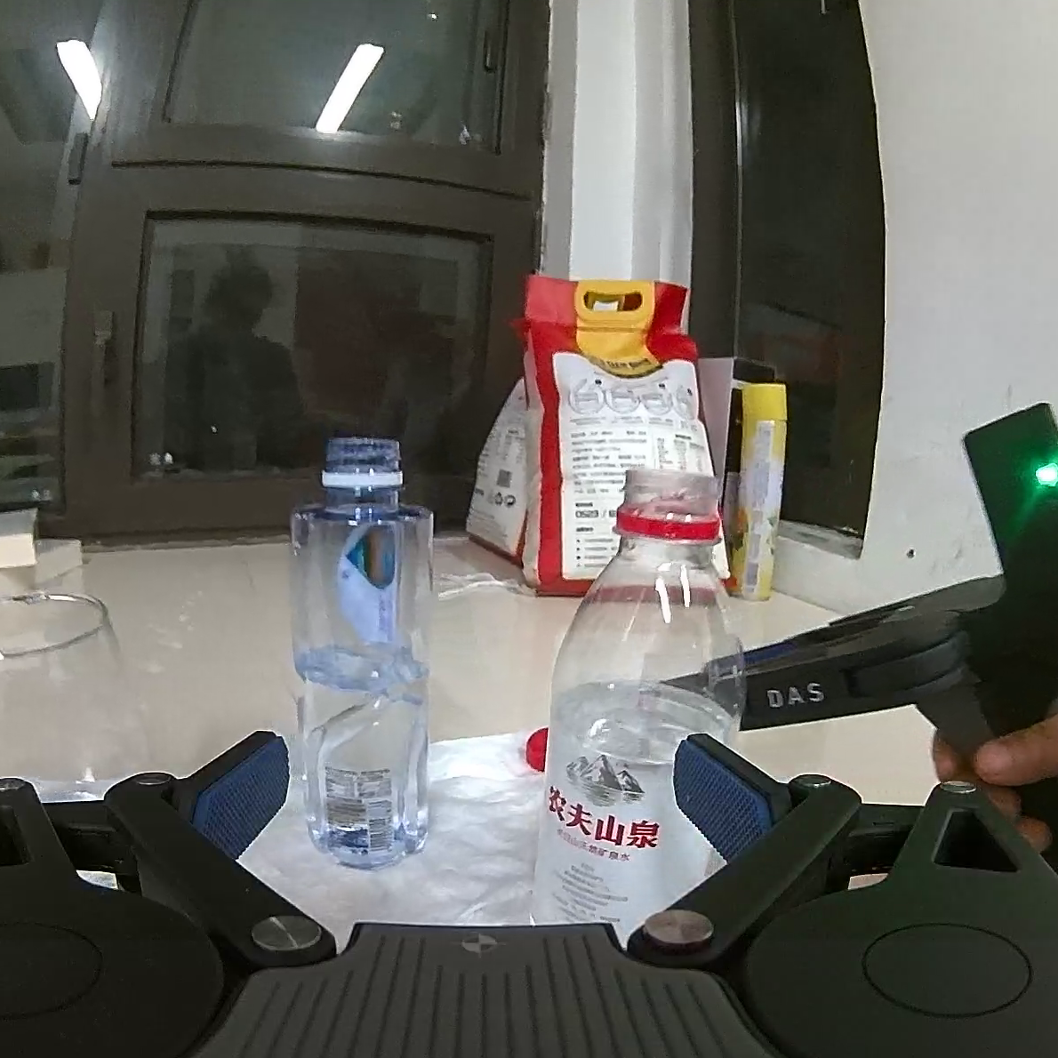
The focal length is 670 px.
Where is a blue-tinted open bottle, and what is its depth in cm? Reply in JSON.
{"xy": [365, 670], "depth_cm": 24.4}
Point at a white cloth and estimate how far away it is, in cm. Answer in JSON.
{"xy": [485, 813], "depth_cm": 30.7}
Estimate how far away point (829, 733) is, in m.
0.40
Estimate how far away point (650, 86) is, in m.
0.84
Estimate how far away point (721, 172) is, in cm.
82.3
